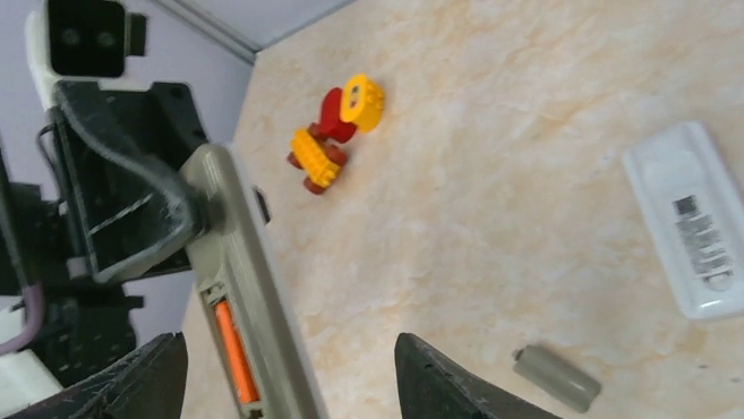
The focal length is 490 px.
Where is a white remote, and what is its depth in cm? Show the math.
Pixel: (701, 232)
Edges: (656, 134), (740, 314)
Span in the image = sqrt((740 - 656)^2 + (314 - 134)^2) = 199 px
Real span: about 13.0 cm
Distance from the camera = focal length * real span / span in the image = 490 * 13.0 / 199 = 32.0 cm
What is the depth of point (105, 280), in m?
0.23
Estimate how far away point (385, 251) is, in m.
0.52
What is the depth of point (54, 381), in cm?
33.2
